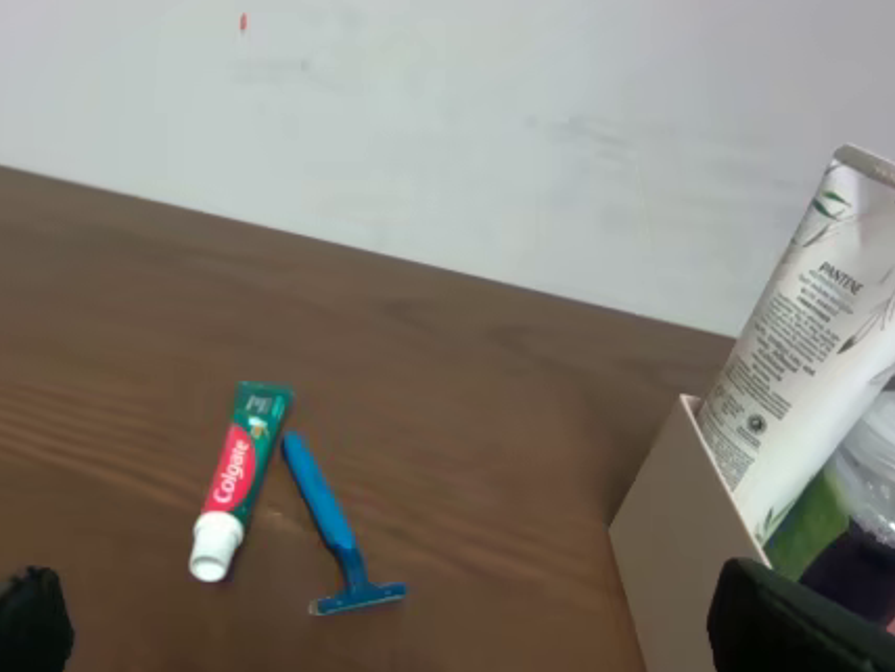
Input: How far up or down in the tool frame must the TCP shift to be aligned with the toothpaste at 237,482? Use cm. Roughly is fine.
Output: down 12 centimetres
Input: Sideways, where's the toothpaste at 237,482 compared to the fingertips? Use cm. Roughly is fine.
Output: left 6 centimetres
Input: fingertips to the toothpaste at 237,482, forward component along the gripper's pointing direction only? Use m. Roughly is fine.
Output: 0.19 metres
